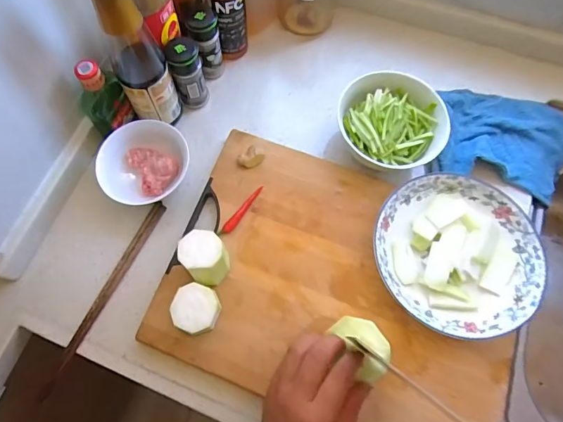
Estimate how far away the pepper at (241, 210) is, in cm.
49.9
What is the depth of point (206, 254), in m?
0.44
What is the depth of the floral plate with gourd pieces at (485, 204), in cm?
46.3
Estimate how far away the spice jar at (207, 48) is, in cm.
56.7
